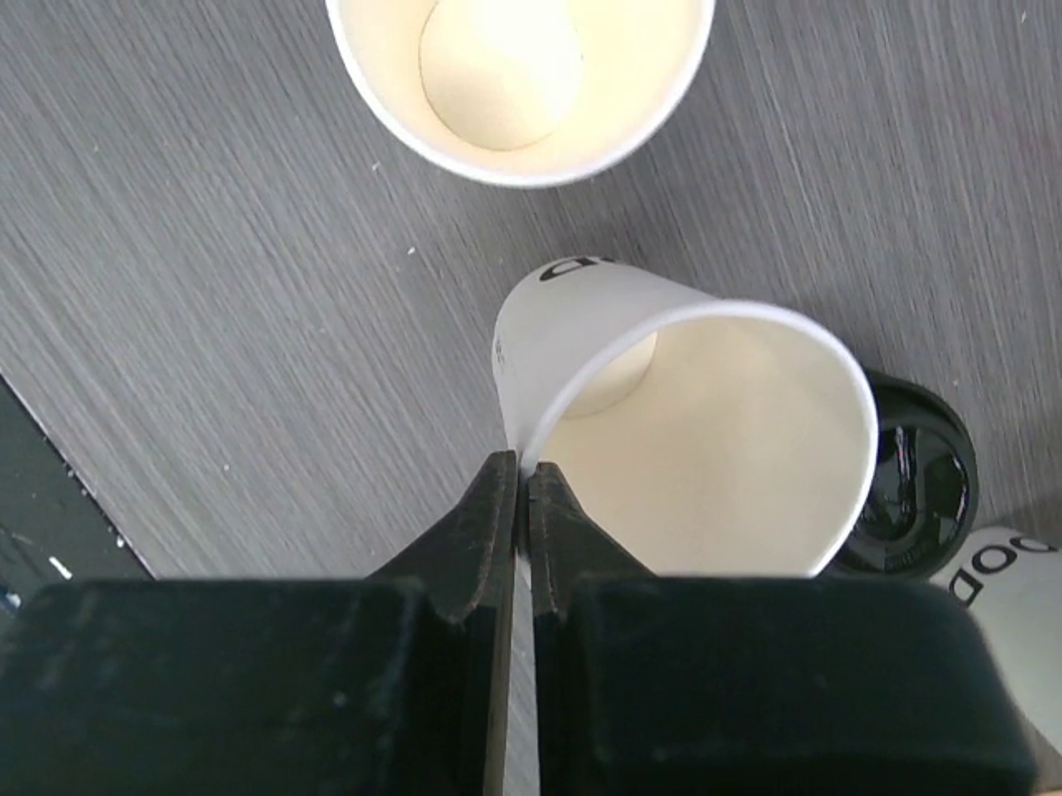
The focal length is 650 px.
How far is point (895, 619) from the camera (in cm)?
3.3
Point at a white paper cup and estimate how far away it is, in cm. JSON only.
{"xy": [594, 67], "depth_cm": 22.9}
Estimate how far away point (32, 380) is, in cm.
26.3
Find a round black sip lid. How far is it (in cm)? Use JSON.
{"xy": [920, 509], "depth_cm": 23.9}
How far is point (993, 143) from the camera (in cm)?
27.3
